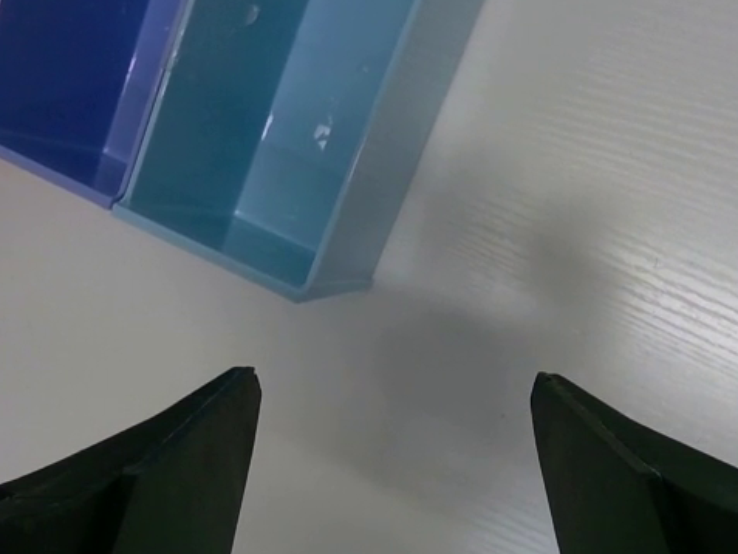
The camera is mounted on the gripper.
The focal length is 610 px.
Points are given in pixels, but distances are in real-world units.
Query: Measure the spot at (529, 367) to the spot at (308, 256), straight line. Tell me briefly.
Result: Roughly 102mm.
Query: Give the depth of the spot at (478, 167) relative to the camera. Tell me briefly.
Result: About 244mm from the camera.
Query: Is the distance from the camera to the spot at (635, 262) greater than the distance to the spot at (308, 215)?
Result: No.
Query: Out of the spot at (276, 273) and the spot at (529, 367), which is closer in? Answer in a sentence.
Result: I'd say the spot at (276, 273).
